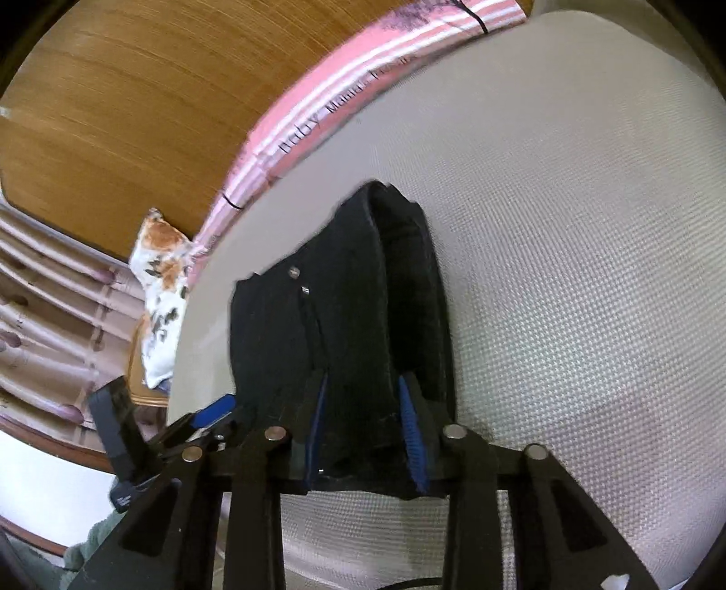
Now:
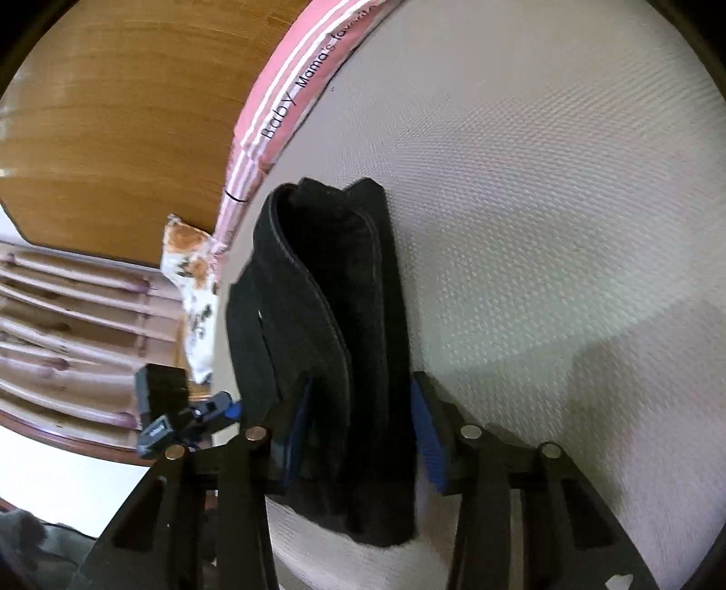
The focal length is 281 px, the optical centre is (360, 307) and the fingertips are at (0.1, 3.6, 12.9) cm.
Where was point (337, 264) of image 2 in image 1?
[391, 265]
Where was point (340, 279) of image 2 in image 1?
[394, 279]
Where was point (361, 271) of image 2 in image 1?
[417, 272]
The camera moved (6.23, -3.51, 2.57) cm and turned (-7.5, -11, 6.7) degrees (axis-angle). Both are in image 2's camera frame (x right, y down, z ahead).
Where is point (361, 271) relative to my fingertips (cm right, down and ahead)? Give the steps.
Match in image 1: (417, 272)
Lens distortion: small
With the camera's turn undone = (417, 272) rotated by (7.5, 11, -6.7) degrees = (471, 220)
Parallax in x = 471 − 361 = 110 px
Pixels from centre = 471 − 360 = 111 px
Depth = (focal length × move right − pixels from centre × move ahead) / parallax = (281 × 6.23 − 111 × 2.57) / 110 = (1750.63 − 285.27) / 110 = 1465.36 / 110 = 13.3 cm
Right of the camera = (x − centre x) × depth / focal length = (361 − 360) × 13.3 / 281 = 0.0 cm
Down from the camera = (y − centre y) × depth / focal length = (271 − 307) × 13.3 / 281 = -1.7 cm
From the fingertips = (right, down, depth) − fingertips = (0.0, -1.7, 13.3) − (0.1, 3.6, 12.9) = (-0.1, -5.3, 0.4) cm
Would the fingertips close on that exact spot? no
